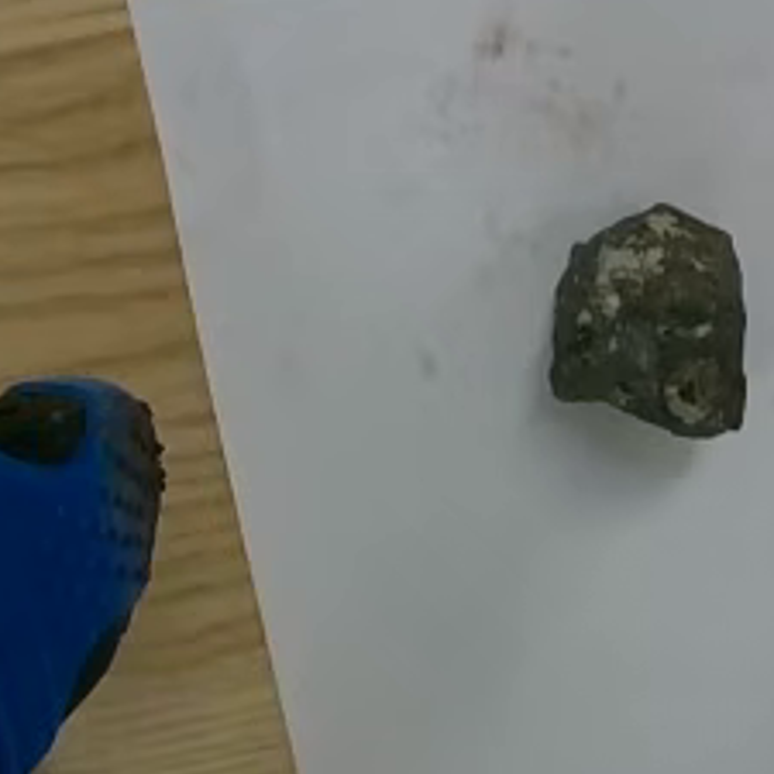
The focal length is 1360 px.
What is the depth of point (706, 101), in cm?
16.1
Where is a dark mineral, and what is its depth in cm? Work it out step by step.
Pixel: (645, 318)
Edges: (648, 211), (648, 421)
Apparent size = 421 - 211 = 210 px
Real size: about 2.4 cm
Depth = focal length * real size / apparent size = 1360 * 2.4 / 210 = 15.5 cm
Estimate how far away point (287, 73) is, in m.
0.160
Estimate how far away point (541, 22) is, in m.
0.159
